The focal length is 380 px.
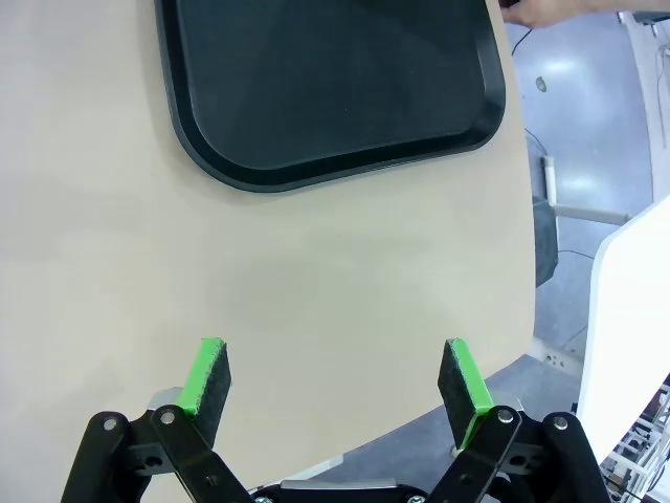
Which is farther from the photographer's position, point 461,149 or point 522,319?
point 522,319

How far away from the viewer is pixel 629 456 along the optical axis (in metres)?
1.99

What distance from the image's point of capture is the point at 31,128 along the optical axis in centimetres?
16.8

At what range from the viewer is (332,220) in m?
0.26

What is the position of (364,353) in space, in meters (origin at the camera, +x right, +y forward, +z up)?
(0.023, 0.292, -0.073)

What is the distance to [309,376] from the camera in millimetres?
277

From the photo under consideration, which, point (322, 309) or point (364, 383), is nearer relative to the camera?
point (322, 309)

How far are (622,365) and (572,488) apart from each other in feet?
2.40

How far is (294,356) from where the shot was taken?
26.9 centimetres

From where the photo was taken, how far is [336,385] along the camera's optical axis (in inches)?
11.34

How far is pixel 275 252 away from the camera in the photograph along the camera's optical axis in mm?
249

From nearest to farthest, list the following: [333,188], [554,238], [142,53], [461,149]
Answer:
[142,53] < [333,188] < [461,149] < [554,238]

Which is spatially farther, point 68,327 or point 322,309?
point 322,309

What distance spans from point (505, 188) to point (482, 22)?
0.15 metres

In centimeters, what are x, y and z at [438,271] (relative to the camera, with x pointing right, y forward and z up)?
(8.5, 30.6, -0.9)

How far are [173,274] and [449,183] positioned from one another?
0.22 meters

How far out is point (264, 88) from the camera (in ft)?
0.72

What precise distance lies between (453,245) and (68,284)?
0.29 m

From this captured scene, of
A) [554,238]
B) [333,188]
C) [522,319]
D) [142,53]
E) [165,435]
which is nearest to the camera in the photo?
[165,435]

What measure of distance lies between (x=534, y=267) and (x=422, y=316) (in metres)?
0.15

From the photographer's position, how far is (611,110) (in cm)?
167.3

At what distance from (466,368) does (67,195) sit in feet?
0.76

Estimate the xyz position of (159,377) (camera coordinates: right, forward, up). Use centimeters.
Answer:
(-12.0, 23.0, -8.0)
